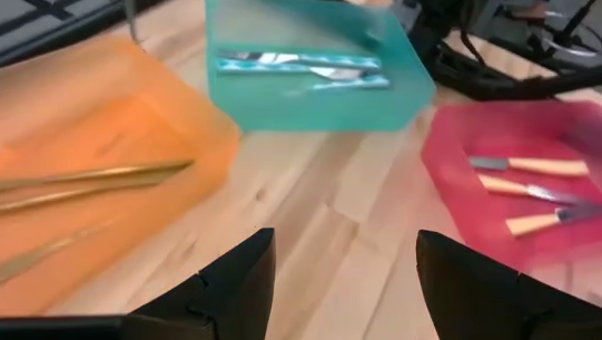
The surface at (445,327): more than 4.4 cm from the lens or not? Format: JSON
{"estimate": true}
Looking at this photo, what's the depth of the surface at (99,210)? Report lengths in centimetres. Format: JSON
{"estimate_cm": 31.5}
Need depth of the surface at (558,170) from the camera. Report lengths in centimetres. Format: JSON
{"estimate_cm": 43.6}
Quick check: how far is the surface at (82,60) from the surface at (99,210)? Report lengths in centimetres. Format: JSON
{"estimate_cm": 15.5}
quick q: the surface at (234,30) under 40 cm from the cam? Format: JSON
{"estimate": false}
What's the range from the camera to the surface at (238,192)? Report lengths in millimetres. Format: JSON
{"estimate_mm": 352}
